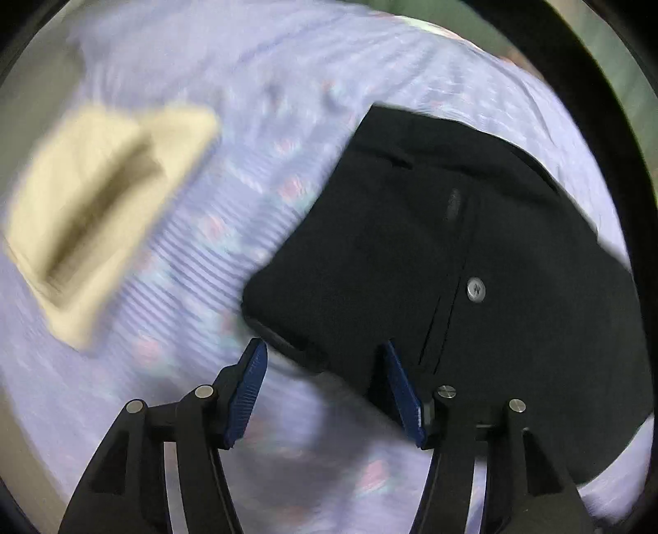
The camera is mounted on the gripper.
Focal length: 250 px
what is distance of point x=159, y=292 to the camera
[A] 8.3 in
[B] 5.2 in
B
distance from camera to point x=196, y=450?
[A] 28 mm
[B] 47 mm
B
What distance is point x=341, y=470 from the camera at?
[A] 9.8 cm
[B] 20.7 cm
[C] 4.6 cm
A
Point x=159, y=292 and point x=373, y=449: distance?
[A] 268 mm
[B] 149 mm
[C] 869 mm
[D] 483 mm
B
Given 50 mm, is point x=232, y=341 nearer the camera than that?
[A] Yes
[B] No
B
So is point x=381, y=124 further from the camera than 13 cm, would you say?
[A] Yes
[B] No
A
